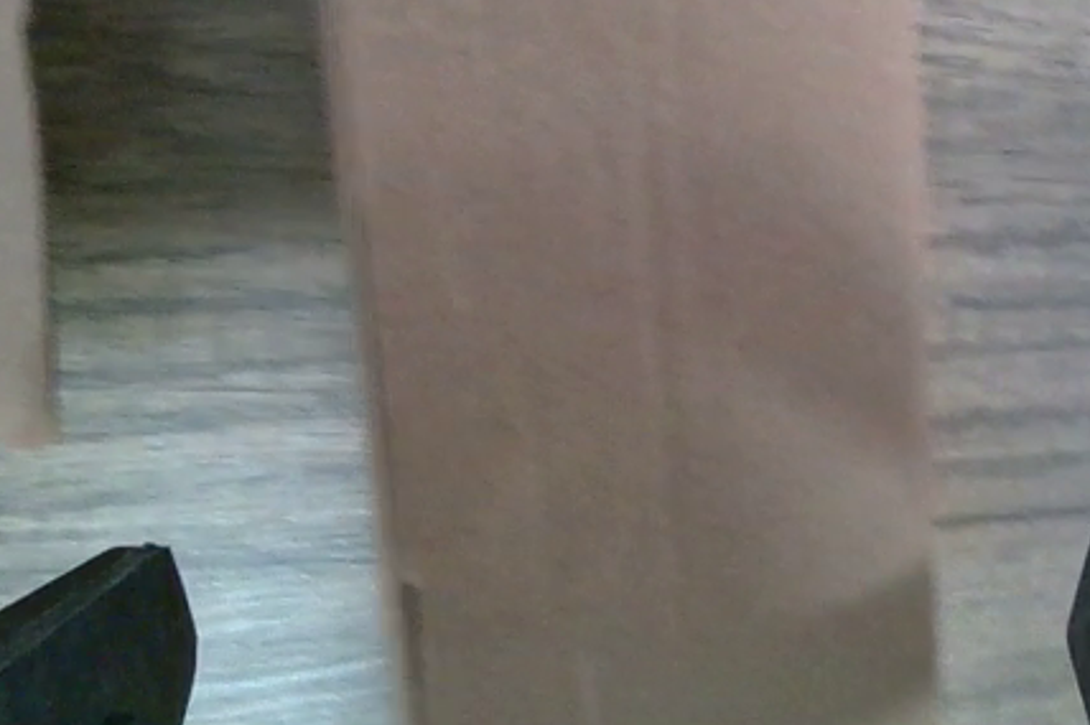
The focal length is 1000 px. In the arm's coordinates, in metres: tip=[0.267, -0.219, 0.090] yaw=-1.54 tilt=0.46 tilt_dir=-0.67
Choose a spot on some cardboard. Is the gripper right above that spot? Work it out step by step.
Cardboard: at (625, 62)
Where the gripper would land: (633, 600)
Error right in the picture ≈ -0.003 m
Error up in the picture ≈ 0.050 m
Picture right, in the arm's axes = (cos(yaw), sin(yaw)) = (cos(-1.54), sin(-1.54)) = (0.031, -1.000)
Picture up, in the arm's axes = (-sin(yaw), cos(yaw)) = (1.000, 0.031)
Move = error right × picture right + error up × picture up = -0.003 × (0.031, -1.000) + 0.050 × (1.000, 0.031) = (0.050, 0.005) m
New position = tip + move = (0.267, -0.219) + (0.050, 0.005) = (0.317, -0.214) m
Length of the move = √(0.050² + 0.005²) = 0.050 m
Lined up (within 0.02 m)? 0.050 ≥ 0.02, so no
